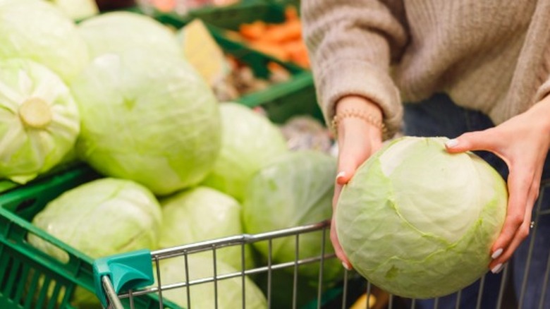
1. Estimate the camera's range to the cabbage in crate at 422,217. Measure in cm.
109
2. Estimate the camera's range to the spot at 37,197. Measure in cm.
136
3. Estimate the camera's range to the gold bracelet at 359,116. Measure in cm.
128
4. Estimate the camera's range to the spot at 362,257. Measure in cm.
113
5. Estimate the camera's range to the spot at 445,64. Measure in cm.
132
